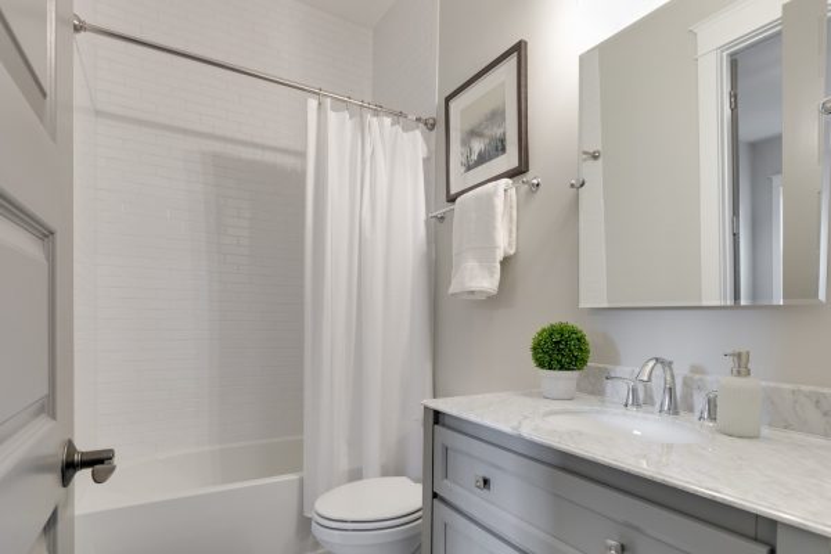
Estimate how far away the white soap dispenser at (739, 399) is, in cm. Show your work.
Edge pixels: (740, 350), (739, 437)
Real span ≈ 17.2 cm
Span in the image = √((740 - 739)² + (437 - 350)²) = 87 px
Focal length ≈ 450 px
Distance from the camera = focal length × real span / span in the image = 450 × 17.2 / 87 = 89.0 cm
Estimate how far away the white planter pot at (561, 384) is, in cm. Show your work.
Edge pixels: (539, 375), (579, 375)
Real span ≈ 11.4 cm
Span in the image = 579 - 539 = 40 px
Distance from the camera = focal length × real span / span in the image = 450 × 11.4 / 40 = 128.2 cm
